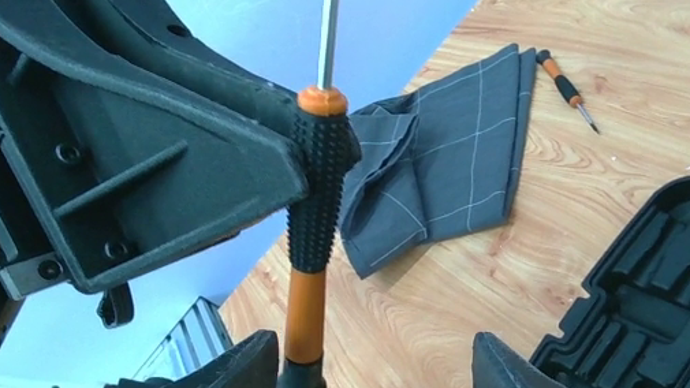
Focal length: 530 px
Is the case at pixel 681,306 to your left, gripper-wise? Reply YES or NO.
NO
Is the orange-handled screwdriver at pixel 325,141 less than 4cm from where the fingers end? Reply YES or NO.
NO
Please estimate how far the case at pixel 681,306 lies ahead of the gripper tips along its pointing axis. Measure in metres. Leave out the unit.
0.122
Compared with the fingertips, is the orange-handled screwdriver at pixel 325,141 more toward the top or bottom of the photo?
top
